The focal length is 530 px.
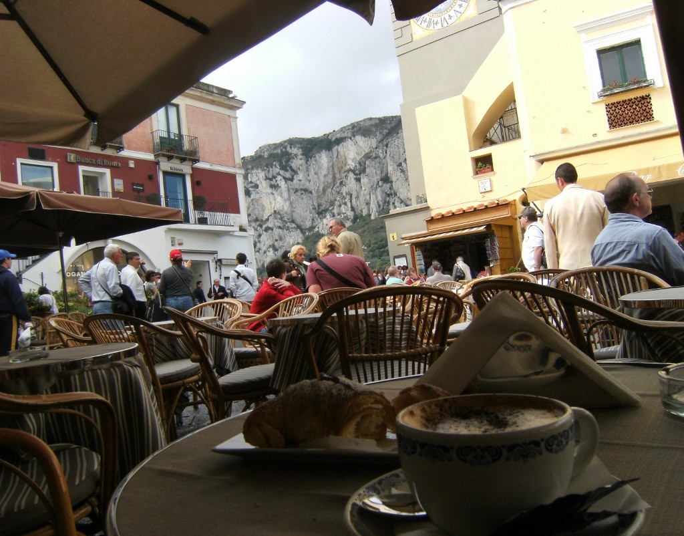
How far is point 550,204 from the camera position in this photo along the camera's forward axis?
4305 millimetres

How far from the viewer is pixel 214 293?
16.3 metres

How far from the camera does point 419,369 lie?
2627 mm

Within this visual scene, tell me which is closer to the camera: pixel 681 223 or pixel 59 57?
pixel 59 57

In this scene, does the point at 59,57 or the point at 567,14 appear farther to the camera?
the point at 567,14

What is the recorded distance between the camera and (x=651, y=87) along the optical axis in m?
12.0

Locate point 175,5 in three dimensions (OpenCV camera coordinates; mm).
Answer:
(-808, -1271, 2557)

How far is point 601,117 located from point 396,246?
8.58 metres

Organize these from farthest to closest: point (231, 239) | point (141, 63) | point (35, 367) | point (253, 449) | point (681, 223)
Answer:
point (231, 239)
point (681, 223)
point (141, 63)
point (35, 367)
point (253, 449)

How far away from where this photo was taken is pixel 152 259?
64.8 ft

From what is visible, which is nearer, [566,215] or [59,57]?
[59,57]

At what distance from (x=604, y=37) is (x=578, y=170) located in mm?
3287

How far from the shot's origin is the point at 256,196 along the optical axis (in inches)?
3083

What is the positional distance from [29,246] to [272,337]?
6273 millimetres

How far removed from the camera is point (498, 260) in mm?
15922

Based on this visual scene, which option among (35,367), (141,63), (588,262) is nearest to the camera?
(35,367)

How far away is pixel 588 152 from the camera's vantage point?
504 inches

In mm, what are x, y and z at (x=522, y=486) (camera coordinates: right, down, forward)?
(139, 168, 405)

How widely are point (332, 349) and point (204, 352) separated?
2.34ft

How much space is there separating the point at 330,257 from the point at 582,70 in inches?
434

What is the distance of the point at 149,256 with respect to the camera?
19.7 metres

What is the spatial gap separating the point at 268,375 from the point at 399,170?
67.2 metres

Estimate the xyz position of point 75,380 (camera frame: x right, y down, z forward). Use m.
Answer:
(-0.96, 0.41, 1.91)
